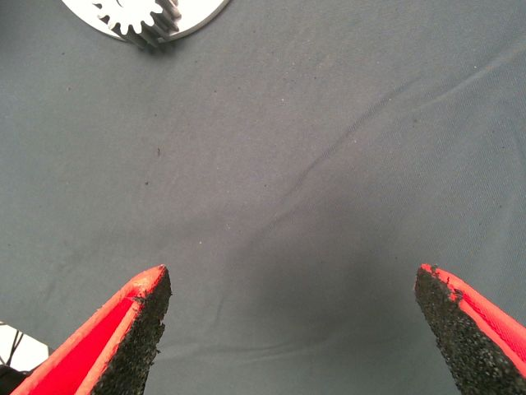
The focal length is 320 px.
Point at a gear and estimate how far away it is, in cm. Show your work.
Pixel: (145, 22)
Edge pixels: (106, 23), (176, 23)
Span in the image = 176 - 106 = 70 px
Physical span ~ 4.0 cm
Distance from the camera = focal length * physical span / span in the image = 320 * 4.0 / 70 = 18.3 cm
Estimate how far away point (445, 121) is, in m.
0.201
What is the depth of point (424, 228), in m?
0.211
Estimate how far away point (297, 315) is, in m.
0.222
